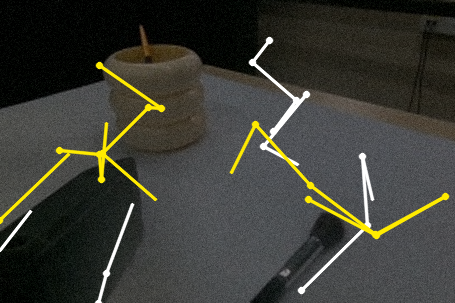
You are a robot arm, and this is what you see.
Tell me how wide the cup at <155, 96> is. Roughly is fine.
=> It measures about 98 mm.
